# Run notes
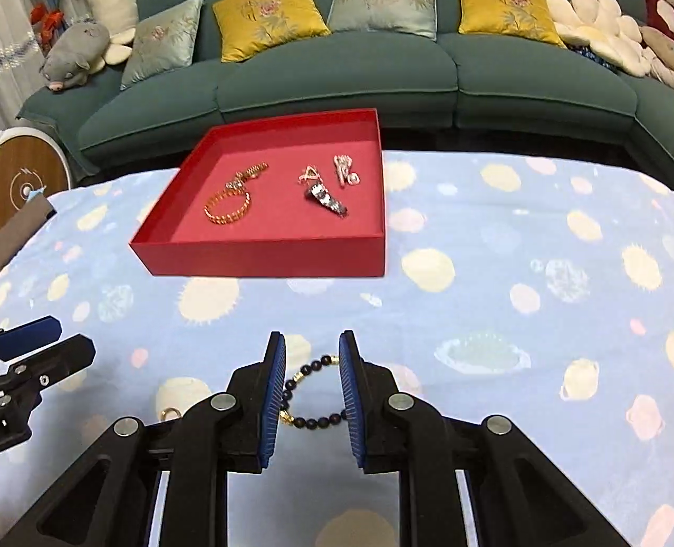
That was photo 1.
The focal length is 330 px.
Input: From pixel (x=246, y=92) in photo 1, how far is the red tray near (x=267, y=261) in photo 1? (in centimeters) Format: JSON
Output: {"value_cm": 76.9}
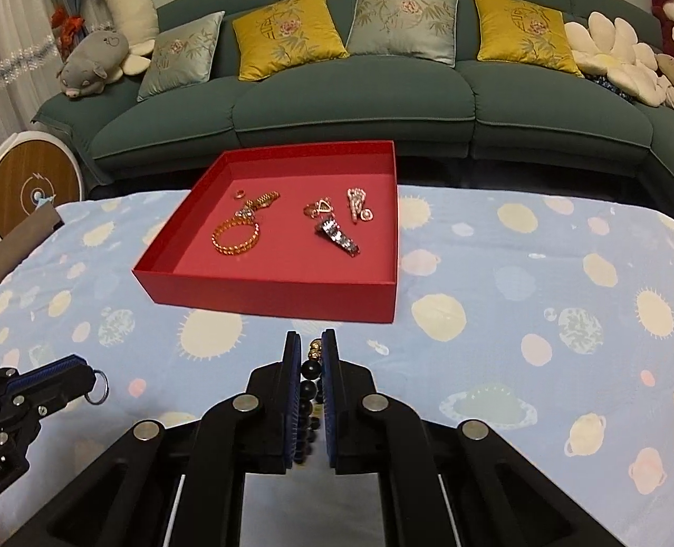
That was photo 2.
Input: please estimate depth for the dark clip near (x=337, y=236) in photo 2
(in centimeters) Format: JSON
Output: {"value_cm": 32.7}
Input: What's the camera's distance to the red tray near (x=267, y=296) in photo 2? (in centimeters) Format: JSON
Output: {"value_cm": 25.2}
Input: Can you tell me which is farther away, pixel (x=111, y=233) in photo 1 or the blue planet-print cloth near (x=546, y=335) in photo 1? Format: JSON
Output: {"value": "pixel (x=111, y=233) in photo 1"}
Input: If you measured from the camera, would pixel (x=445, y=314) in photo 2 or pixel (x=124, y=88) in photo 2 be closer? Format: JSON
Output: {"value": "pixel (x=445, y=314) in photo 2"}
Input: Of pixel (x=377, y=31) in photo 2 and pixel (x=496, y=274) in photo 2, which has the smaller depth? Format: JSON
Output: {"value": "pixel (x=496, y=274) in photo 2"}
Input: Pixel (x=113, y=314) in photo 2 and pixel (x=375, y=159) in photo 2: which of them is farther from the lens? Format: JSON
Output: {"value": "pixel (x=375, y=159) in photo 2"}
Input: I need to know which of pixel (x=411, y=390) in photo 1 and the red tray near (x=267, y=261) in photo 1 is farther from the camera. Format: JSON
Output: {"value": "red tray near (x=267, y=261) in photo 1"}
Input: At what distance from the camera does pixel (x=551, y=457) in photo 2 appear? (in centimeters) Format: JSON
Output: {"value_cm": 16.0}
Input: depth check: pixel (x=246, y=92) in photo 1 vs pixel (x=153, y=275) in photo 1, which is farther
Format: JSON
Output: {"value": "pixel (x=246, y=92) in photo 1"}
